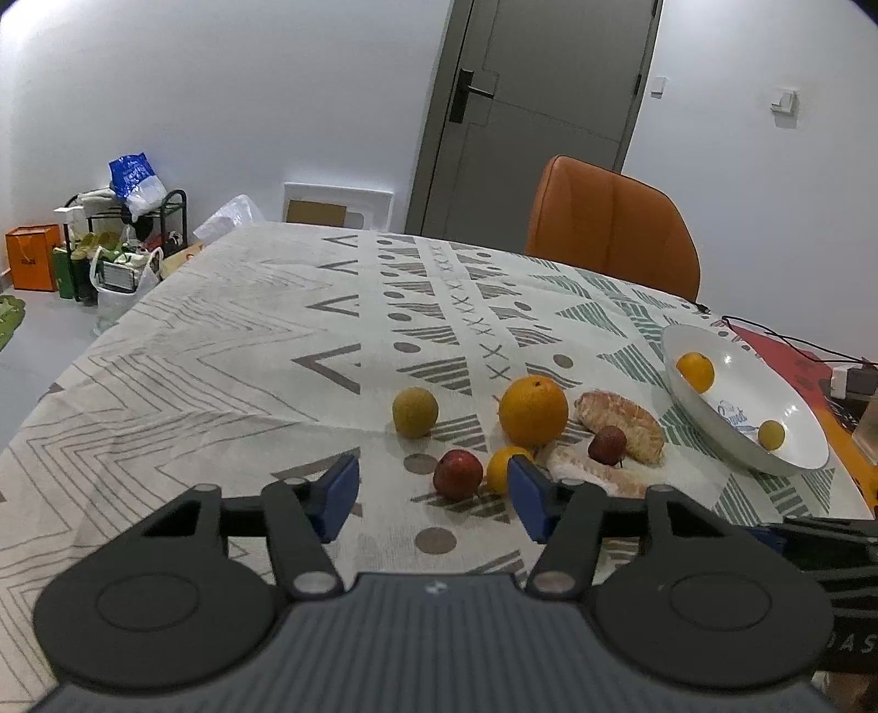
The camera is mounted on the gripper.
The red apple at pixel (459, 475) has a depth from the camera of 18 cm.
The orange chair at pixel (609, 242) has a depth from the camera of 80 cm.
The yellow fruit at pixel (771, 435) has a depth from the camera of 26 cm.
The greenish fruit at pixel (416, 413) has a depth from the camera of 21 cm.
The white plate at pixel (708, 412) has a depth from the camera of 24 cm.
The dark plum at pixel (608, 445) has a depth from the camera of 22 cm.
